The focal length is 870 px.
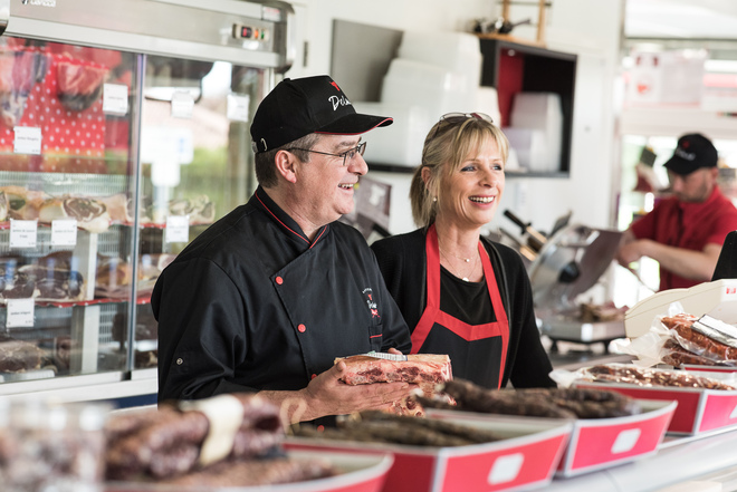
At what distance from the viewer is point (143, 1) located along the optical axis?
143 inches

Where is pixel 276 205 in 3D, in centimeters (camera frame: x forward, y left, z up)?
(226, 24, 10)

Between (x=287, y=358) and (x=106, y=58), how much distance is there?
2237mm

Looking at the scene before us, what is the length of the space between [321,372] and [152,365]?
2061 millimetres

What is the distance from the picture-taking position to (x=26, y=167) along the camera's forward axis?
3682 mm

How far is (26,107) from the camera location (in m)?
3.63

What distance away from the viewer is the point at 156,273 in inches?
163

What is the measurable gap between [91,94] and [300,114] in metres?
1.89

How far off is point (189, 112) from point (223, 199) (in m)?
0.49

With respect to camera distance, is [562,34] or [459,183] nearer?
[459,183]

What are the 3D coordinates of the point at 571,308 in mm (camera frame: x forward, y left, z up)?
(5129, -1196, -369)

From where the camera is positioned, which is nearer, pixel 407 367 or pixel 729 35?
pixel 407 367

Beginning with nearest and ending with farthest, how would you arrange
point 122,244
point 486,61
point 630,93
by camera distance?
point 122,244, point 486,61, point 630,93

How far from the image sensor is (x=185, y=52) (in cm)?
383

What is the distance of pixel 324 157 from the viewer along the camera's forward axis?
2283mm

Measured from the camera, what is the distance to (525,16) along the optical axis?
5.96 meters

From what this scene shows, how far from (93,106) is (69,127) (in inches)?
5.6

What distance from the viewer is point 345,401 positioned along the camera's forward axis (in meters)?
1.98

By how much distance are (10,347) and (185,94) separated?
4.54 ft

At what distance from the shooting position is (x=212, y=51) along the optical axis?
3932 millimetres

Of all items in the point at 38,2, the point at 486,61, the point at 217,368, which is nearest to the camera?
the point at 217,368

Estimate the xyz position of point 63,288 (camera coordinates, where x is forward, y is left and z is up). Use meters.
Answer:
(3.80, 1.33, -0.19)
